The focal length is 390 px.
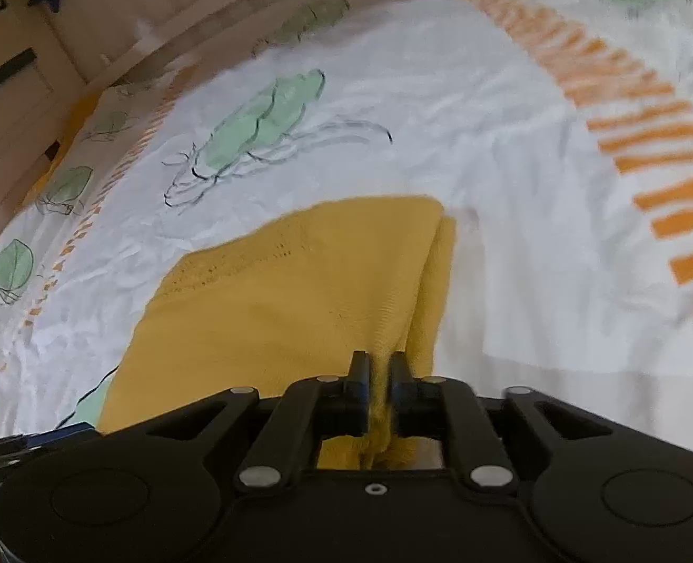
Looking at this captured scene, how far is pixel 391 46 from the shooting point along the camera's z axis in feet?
1.696

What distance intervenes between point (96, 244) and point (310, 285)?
51.0 centimetres

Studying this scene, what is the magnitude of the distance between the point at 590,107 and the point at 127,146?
101.3 cm

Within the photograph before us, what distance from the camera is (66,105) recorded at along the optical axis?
108.2 cm

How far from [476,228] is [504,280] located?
0.045 meters

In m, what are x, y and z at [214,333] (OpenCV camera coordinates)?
(-0.076, 0.030, 0.216)

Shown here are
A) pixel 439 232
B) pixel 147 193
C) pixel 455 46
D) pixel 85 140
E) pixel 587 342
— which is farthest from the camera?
pixel 85 140

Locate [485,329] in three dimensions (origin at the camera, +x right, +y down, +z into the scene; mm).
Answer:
(66, 23, 178)

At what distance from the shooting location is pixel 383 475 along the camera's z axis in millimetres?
60

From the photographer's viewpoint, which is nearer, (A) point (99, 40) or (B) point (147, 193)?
(B) point (147, 193)

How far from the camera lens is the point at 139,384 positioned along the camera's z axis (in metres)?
0.211

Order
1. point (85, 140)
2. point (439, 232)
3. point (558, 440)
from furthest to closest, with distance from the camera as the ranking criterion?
point (85, 140), point (439, 232), point (558, 440)

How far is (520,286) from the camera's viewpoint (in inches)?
7.24

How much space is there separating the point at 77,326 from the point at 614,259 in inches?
20.61

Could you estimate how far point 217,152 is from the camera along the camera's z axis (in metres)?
0.538

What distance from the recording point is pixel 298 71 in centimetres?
62.0

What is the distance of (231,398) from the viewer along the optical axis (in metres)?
0.089

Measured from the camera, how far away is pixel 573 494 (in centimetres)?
4.6

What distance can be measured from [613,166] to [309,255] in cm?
20.2

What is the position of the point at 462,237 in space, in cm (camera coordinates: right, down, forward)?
(6.7, -2.6, 22.1)

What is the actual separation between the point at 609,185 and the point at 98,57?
5.397 feet

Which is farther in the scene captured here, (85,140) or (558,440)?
(85,140)

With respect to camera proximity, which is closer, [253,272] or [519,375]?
[519,375]
